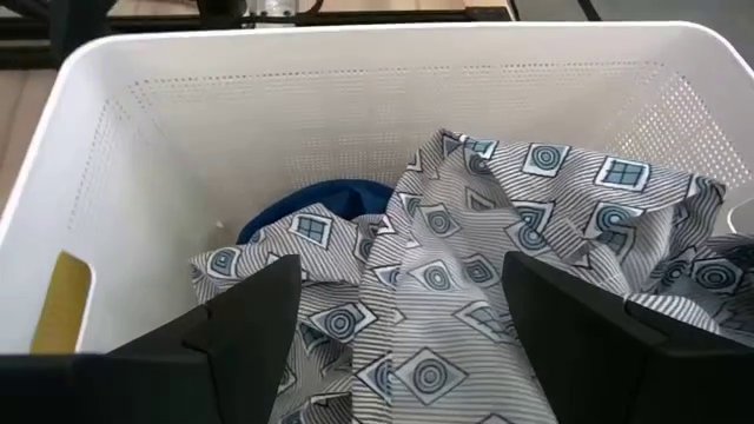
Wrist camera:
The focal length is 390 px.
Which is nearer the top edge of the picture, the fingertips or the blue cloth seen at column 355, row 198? the blue cloth seen at column 355, row 198
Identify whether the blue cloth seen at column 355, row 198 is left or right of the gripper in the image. left
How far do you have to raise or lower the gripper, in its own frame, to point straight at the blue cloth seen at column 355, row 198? down by 37 mm
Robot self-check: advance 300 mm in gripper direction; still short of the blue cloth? no
